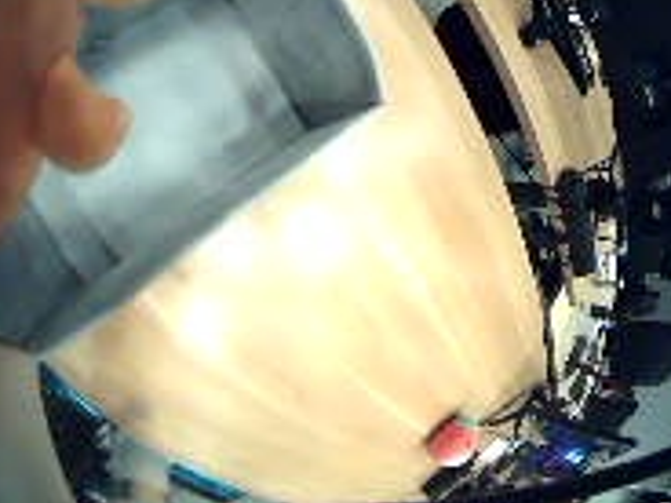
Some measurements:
From the viewpoint of this photo, the spot at (392, 209) is 0.374 metres away.
Out of the spot at (289, 205) and the spot at (570, 71), closest to the camera is the spot at (289, 205).
Of the spot at (330, 92) and the spot at (402, 89), the one with the larger depth is the spot at (402, 89).
The straight-line distance between the spot at (570, 71) and the spot at (330, 92) is 0.654 metres.
